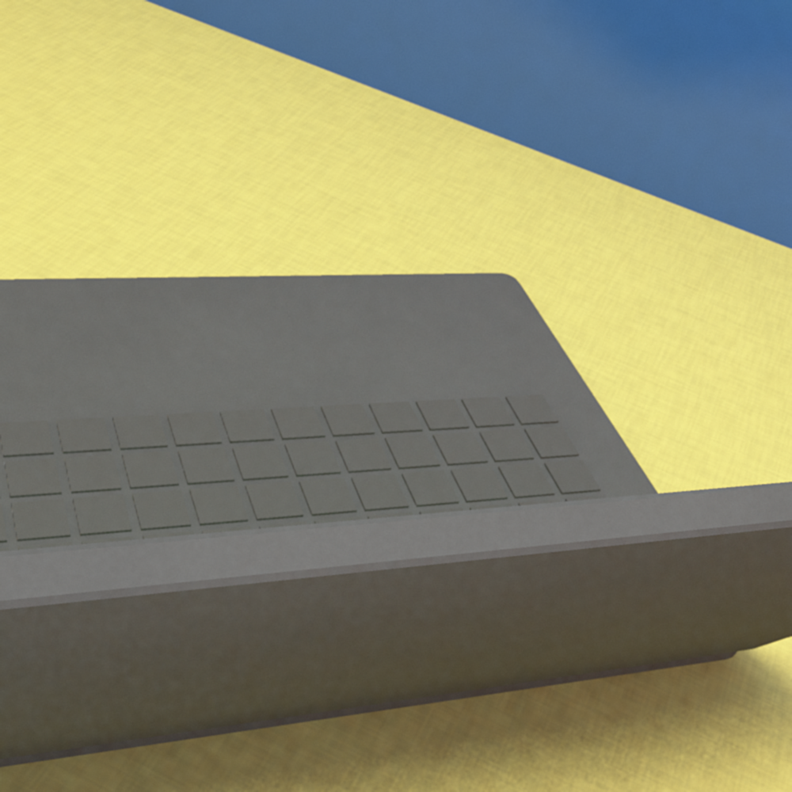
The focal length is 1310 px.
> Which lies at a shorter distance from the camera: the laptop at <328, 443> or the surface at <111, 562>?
The surface at <111, 562>.
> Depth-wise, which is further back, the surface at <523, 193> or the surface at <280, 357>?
The surface at <523, 193>.
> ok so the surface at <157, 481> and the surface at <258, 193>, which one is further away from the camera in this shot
The surface at <258, 193>.
